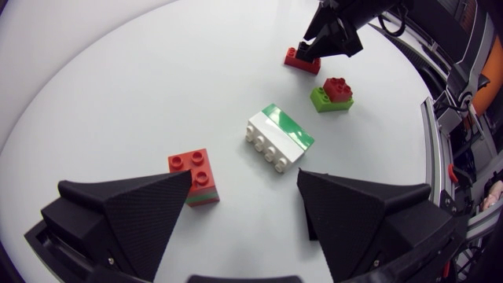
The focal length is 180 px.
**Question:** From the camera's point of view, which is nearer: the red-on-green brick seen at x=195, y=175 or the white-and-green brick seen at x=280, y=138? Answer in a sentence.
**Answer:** It looks like the red-on-green brick is nearer.

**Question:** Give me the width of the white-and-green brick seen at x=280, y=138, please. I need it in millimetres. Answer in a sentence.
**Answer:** It measures about 63 millimetres.

